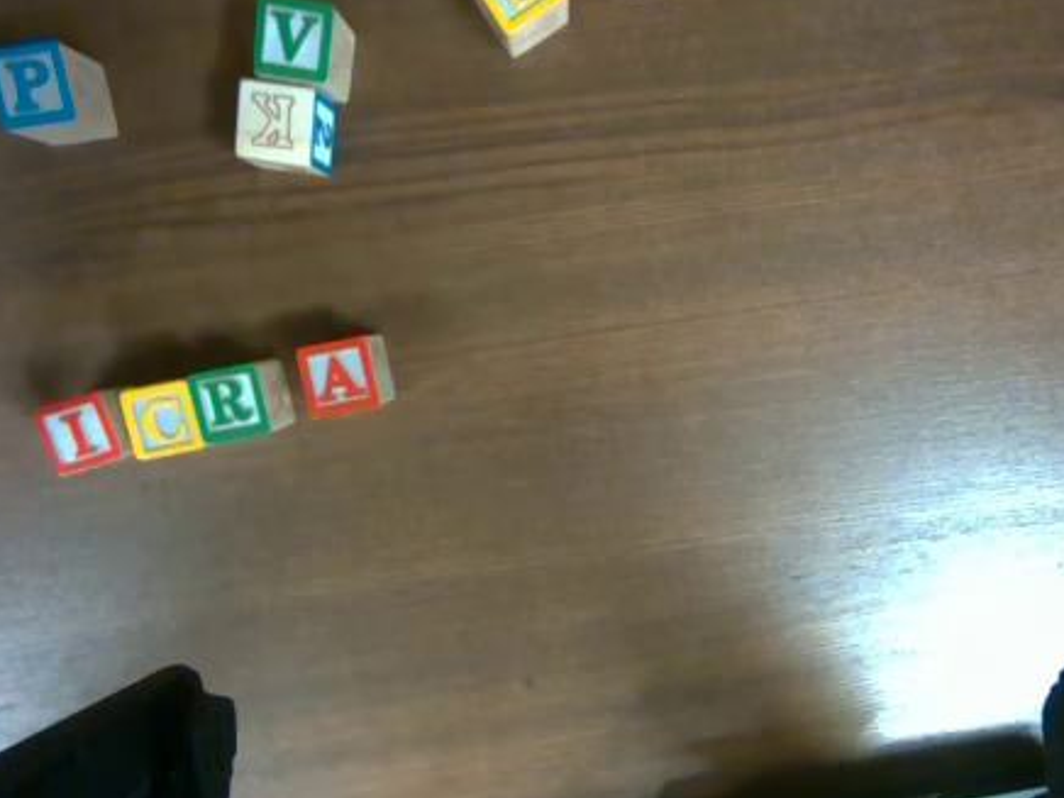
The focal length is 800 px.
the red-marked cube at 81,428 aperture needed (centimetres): 3.2
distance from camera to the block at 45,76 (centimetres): 31.0
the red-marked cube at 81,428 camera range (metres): 0.332
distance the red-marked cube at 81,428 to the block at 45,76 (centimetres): 14.1
